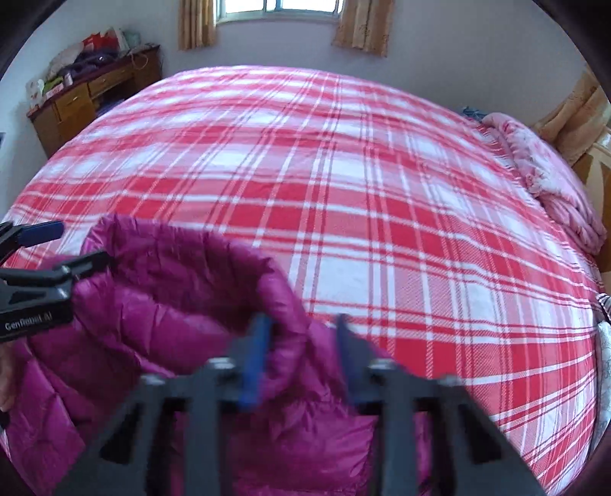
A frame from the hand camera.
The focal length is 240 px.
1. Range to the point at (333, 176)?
0.277 m
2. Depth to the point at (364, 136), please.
0.360 m
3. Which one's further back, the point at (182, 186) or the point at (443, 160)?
The point at (443, 160)
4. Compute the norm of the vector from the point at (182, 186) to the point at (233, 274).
0.169 m
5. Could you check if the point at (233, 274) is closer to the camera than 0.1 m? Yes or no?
No
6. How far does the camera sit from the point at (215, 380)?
0.066 m
